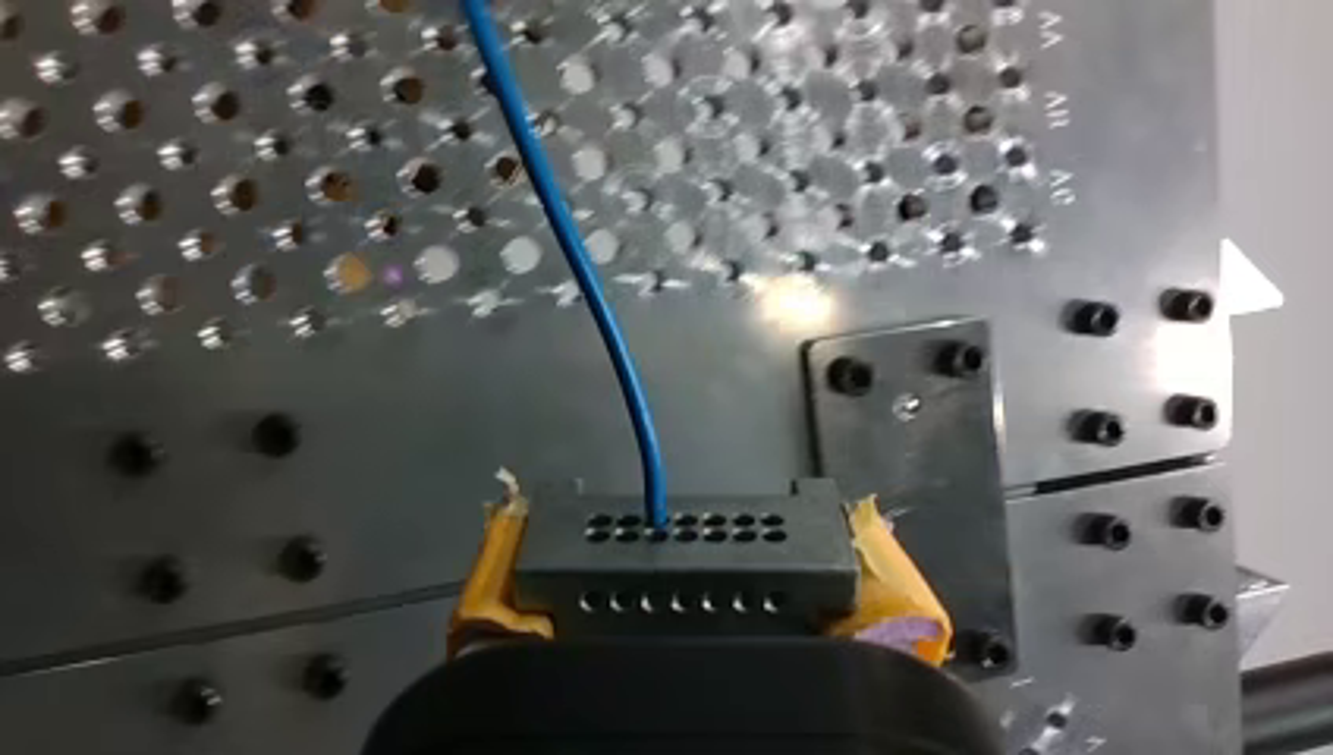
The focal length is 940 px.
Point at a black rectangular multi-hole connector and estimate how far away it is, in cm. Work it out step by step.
Position in the image: (743, 570)
Edge pixels: (520, 558), (853, 558)
Apparent span = 853 - 520 = 333 px
True span ≈ 4.0 cm
Depth = focal length * true span / apparent span = 940 * 4.0 / 333 = 11.3 cm
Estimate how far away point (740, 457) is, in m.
0.244
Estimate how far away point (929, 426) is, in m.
0.249
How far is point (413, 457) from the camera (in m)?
0.227
